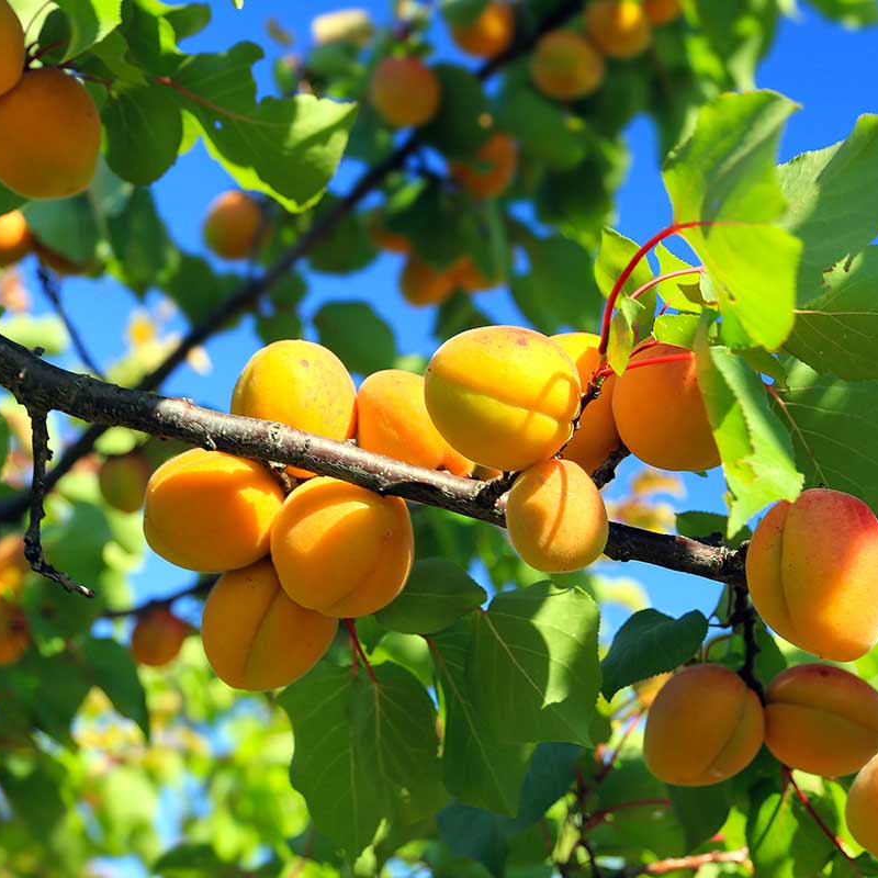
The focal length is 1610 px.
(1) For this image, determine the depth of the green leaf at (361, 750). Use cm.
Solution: Estimated at 54.1 cm.
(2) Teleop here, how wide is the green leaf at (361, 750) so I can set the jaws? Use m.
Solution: Something like 0.047 m.
